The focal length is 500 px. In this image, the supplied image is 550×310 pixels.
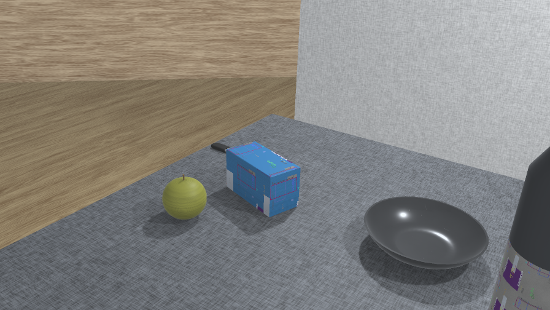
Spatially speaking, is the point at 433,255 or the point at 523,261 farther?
the point at 433,255

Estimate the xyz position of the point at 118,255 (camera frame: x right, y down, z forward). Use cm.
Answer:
(-22.1, 14.2, 70.4)

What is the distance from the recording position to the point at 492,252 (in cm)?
74.2

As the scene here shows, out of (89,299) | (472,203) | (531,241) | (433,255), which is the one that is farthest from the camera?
(472,203)

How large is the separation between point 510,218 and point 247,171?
447 millimetres

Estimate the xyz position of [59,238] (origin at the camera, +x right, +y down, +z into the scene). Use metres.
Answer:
(-0.319, 0.123, 0.736)

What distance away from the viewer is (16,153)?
258.9 cm

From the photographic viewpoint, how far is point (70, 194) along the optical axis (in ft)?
7.32

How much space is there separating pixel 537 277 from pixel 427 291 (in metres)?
0.21

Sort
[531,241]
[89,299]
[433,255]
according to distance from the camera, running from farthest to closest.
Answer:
[433,255] → [89,299] → [531,241]

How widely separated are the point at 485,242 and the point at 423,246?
87 millimetres

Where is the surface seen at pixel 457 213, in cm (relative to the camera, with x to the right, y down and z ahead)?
(28.5, 9.1, 77.6)

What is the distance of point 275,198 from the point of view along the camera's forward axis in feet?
2.62

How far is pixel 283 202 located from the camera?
815 millimetres

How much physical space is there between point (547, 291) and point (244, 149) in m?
0.53

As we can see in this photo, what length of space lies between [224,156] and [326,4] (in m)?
0.47

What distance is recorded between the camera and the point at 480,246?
70.3 centimetres

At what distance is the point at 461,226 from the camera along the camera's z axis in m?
0.76

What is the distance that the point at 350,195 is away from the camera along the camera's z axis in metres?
0.88

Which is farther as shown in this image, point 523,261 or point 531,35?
point 531,35

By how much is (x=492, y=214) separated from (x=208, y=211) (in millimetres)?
478

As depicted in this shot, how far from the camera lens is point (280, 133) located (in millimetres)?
1126

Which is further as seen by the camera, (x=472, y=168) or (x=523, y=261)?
(x=472, y=168)
